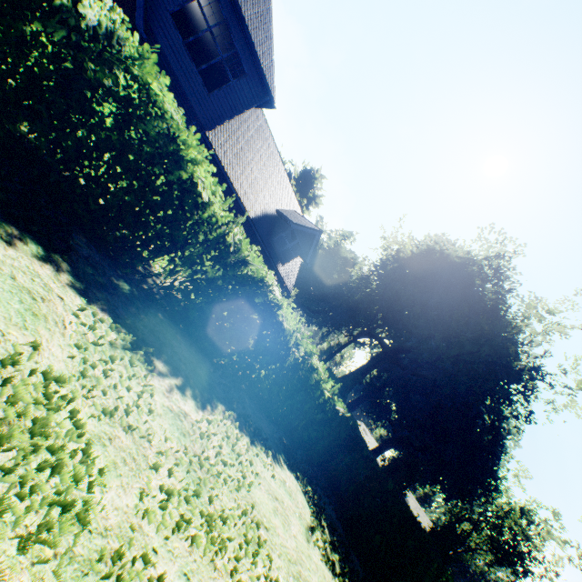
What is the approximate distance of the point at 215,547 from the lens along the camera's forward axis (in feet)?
11.1

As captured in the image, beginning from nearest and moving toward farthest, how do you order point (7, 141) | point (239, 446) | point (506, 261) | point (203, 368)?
point (7, 141) → point (239, 446) → point (203, 368) → point (506, 261)

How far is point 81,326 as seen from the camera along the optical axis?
3.33 meters

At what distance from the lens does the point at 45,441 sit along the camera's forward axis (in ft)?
7.13

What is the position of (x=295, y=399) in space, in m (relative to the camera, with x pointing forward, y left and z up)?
(9.41, -0.13, -3.51)

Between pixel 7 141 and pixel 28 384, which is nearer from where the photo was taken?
pixel 28 384

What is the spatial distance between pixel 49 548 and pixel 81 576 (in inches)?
13.0

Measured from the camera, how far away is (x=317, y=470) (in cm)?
1201

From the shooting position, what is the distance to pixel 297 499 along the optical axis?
718 cm

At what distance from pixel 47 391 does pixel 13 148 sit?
3855 mm

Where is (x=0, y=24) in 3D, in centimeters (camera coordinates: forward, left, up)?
(340, 339, 312)

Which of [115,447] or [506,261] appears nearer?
[115,447]

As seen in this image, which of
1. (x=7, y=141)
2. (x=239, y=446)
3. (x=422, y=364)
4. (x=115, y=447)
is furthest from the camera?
(x=422, y=364)

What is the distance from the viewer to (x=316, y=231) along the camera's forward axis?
17797mm

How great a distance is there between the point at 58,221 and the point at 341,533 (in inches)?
453

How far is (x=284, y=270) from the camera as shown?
19.0m

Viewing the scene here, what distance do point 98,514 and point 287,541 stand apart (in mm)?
4092

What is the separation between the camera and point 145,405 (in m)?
3.79

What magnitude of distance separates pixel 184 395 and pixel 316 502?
6.53 meters

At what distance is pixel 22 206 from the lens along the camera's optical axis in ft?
11.6

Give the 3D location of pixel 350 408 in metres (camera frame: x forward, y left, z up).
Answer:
(28.72, -5.88, -11.62)

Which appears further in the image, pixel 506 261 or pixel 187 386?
pixel 506 261

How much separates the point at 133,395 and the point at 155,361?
0.93 m
